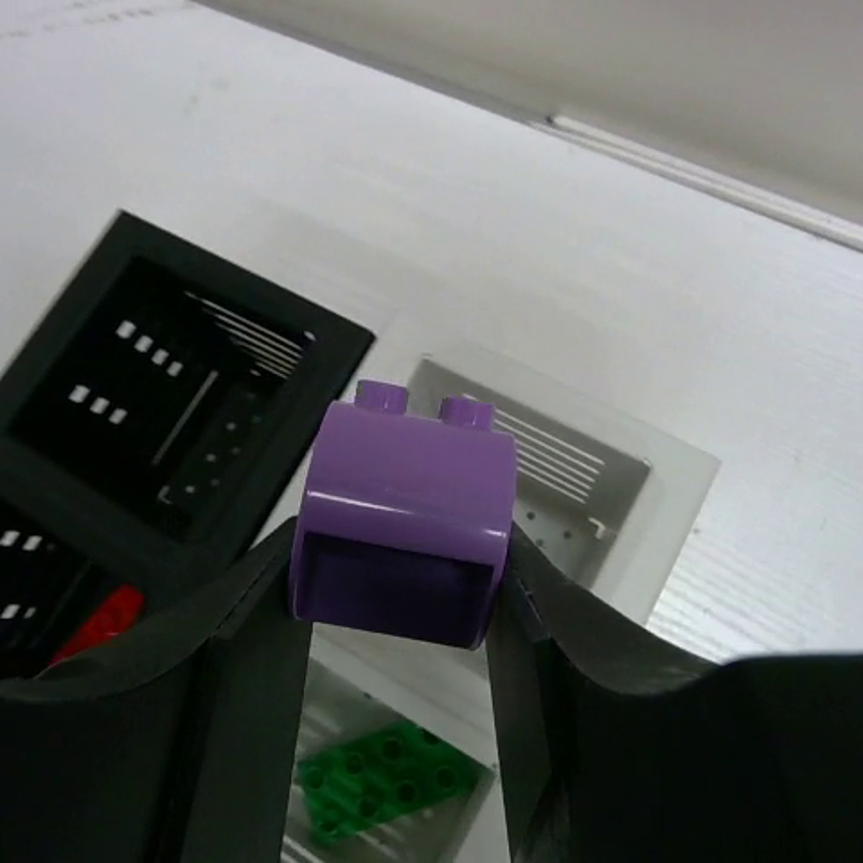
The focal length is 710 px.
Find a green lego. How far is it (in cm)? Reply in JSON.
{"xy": [378, 777], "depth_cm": 27.2}
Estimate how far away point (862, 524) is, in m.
0.31
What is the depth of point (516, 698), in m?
0.09
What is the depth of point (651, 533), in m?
0.20
